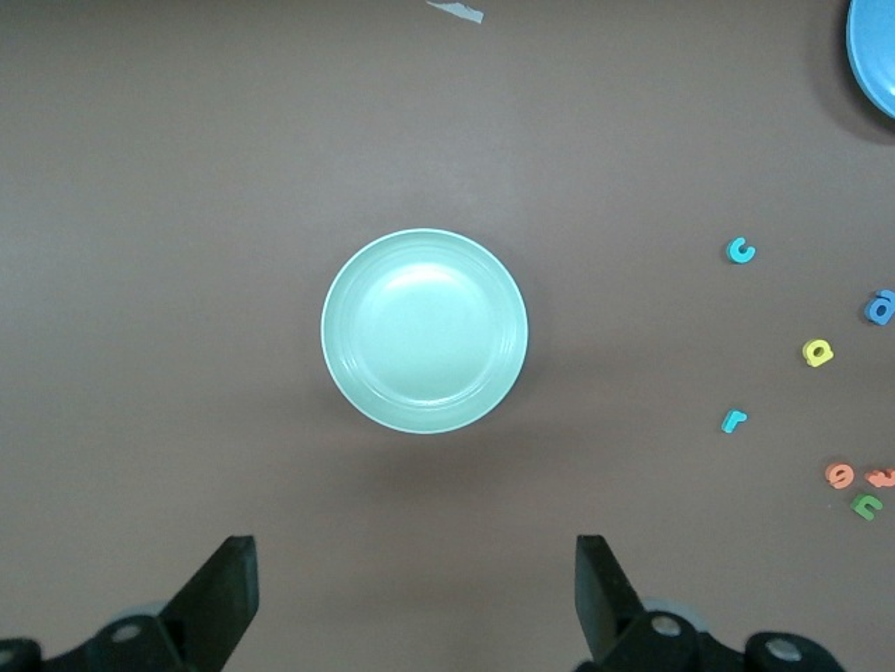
[request] State the distance between the gripper fingertips and the green plate at (x=424, y=325). [centimeters]
[reply] 37.8
